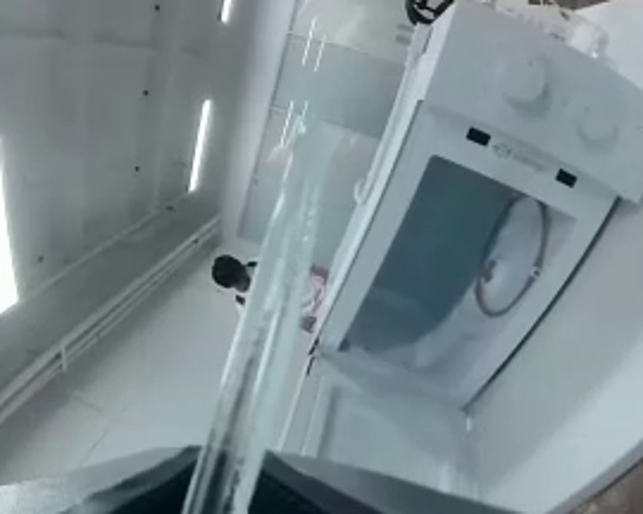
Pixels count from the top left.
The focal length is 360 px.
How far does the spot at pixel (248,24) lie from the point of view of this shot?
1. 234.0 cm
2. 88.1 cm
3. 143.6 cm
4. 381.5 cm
4
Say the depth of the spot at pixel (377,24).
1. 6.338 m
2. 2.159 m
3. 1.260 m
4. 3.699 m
4
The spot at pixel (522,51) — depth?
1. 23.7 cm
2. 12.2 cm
1
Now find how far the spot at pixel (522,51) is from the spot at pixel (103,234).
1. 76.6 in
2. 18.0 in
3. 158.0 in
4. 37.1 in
3
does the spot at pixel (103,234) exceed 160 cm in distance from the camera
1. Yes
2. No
1
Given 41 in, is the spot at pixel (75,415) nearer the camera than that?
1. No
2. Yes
1
